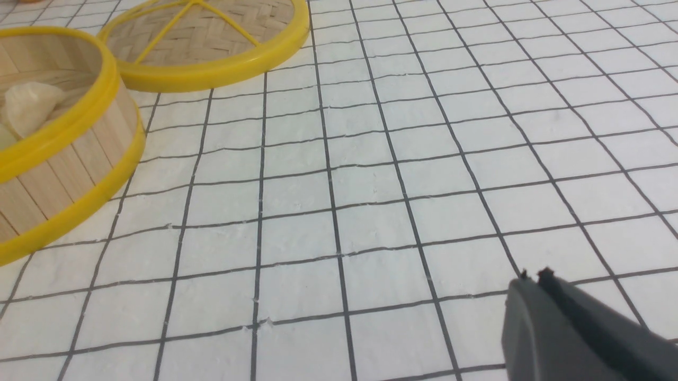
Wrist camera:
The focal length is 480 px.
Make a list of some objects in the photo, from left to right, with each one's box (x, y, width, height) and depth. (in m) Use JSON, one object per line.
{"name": "yellow bamboo steamer basket", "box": [0, 27, 145, 238], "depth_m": 0.298}
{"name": "white dumpling", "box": [0, 82, 66, 56], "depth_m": 0.350}
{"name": "white dumpling", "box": [0, 124, 17, 27], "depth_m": 0.335}
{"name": "woven bamboo steamer lid", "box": [99, 0, 210, 92], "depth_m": 0.454}

